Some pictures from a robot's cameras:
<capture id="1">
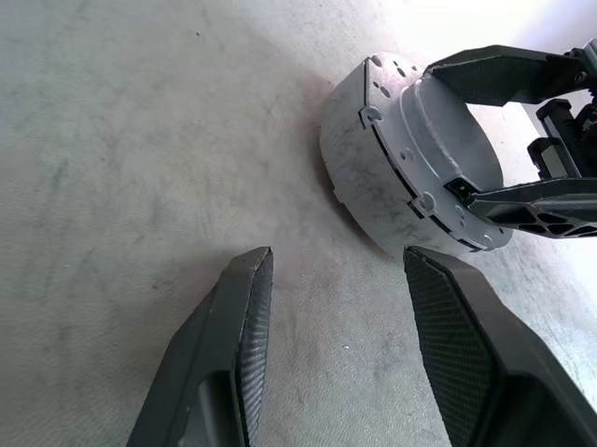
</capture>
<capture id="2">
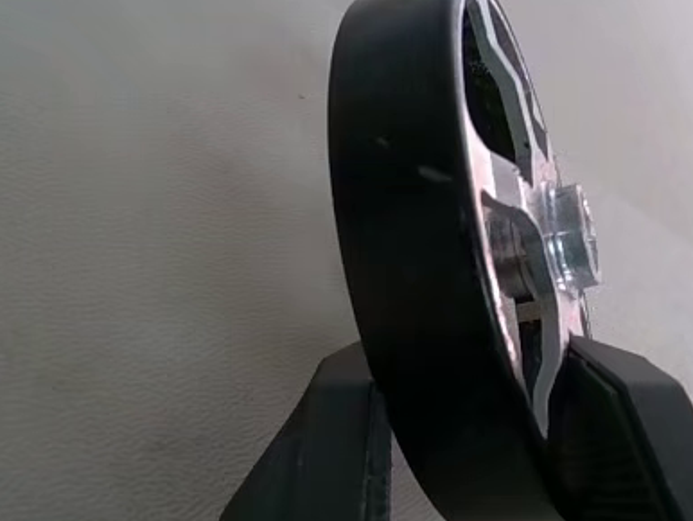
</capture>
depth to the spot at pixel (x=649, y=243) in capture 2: 22 centimetres.
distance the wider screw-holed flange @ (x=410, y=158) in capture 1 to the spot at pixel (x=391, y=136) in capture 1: 1 centimetre.
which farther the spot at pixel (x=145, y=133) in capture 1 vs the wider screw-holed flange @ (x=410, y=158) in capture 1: The wider screw-holed flange @ (x=410, y=158) in capture 1.
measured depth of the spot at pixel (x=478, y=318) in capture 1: 7 centimetres.
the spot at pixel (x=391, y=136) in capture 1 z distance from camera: 13 centimetres.
